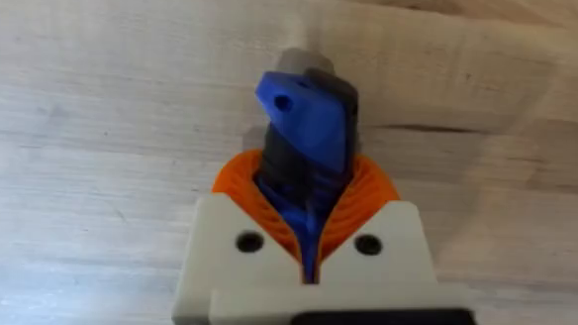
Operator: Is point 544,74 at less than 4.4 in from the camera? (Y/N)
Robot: N
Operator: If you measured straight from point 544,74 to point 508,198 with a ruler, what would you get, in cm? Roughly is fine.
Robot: 8 cm
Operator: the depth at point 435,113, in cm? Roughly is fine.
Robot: 19 cm
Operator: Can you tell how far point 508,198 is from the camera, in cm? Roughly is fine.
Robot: 22 cm
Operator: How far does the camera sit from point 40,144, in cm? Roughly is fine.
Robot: 20 cm
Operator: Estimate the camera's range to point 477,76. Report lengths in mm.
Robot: 176 mm
